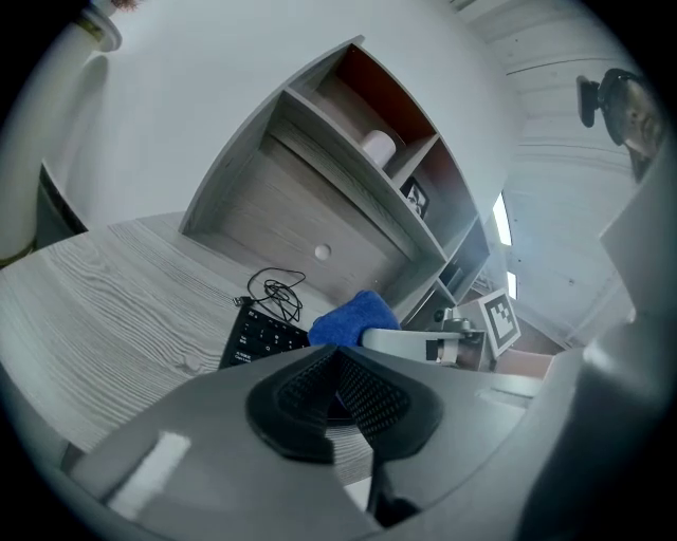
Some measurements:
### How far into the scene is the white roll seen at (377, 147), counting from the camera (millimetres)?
309 millimetres

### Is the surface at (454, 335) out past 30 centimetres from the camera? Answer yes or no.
no

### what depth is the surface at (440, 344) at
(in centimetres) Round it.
13 centimetres

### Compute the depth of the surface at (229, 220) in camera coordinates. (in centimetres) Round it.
36 centimetres

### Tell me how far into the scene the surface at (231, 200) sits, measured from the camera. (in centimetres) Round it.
34 centimetres

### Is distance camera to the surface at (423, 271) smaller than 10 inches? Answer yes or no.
no

